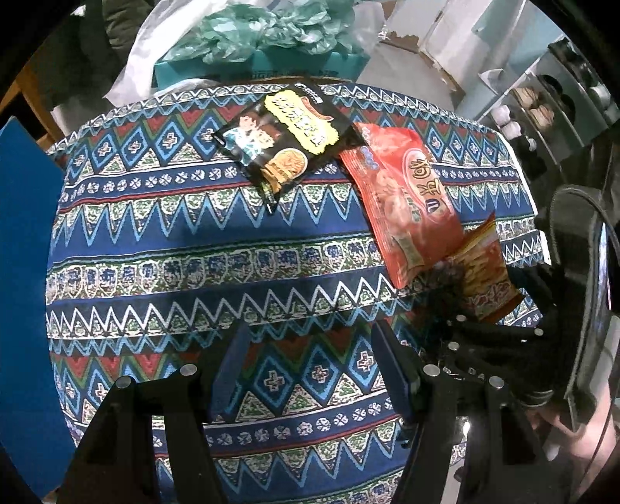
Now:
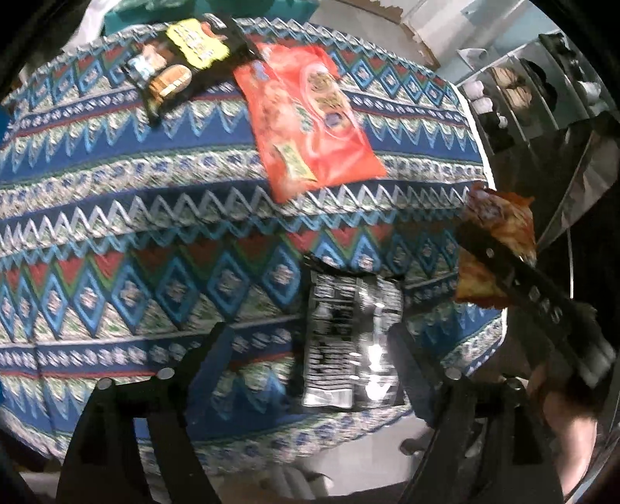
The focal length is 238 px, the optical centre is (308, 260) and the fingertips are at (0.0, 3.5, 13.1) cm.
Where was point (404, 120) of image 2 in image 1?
[473, 186]
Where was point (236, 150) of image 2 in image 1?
[356, 239]
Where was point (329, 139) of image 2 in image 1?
[432, 225]
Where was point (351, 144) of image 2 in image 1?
[448, 227]
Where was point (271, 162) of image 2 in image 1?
[389, 251]
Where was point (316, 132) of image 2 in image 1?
[423, 220]
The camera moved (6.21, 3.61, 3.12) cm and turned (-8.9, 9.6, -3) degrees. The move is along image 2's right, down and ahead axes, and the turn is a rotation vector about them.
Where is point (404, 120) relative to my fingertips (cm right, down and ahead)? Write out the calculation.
In image 1: (473, 186)
Lens distortion: too large to triangulate
Estimated depth ~ 21.4 cm
Right of the camera ~ 10.6 cm
Down from the camera ~ -15.5 cm
From the fingertips = (right, down, depth) - fingertips = (10.6, -15.5, 21.4) - (0.0, 3.5, 13.1) = (10.6, -19.0, 8.3) cm
Would the fingertips close on that exact spot? no
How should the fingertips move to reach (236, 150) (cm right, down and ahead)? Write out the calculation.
In image 1: (356, 239)
Lens distortion: too large to triangulate
Estimated depth ~ 16.0 cm
Right of the camera ~ -5.4 cm
Down from the camera ~ -8.3 cm
From the fingertips = (right, down, depth) - fingertips = (-5.4, -8.3, 16.0) - (0.0, 3.5, 13.1) = (-5.4, -11.8, 2.9) cm
Would the fingertips close on that exact spot? no
